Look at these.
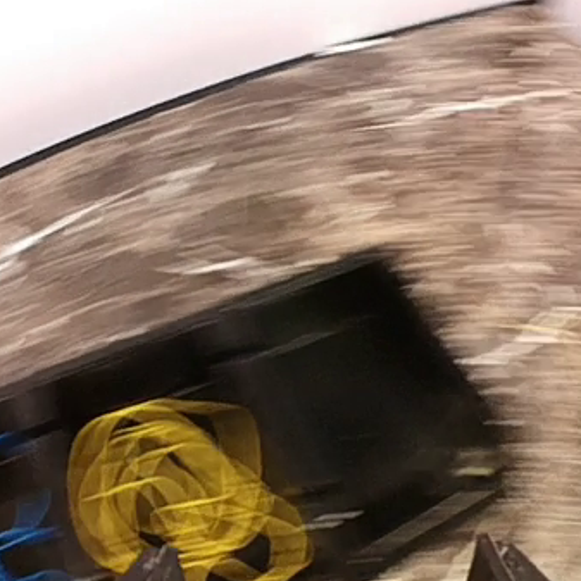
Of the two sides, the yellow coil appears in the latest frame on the left.
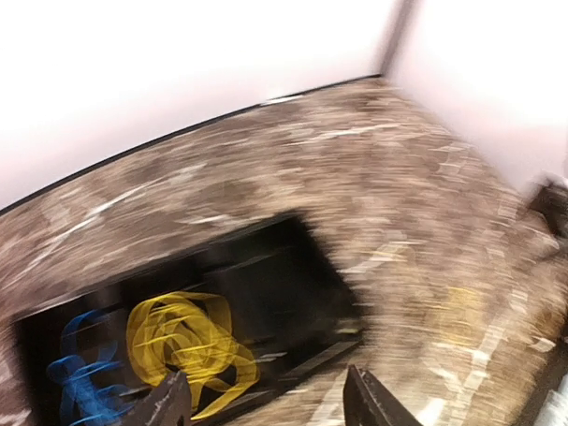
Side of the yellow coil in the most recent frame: left.
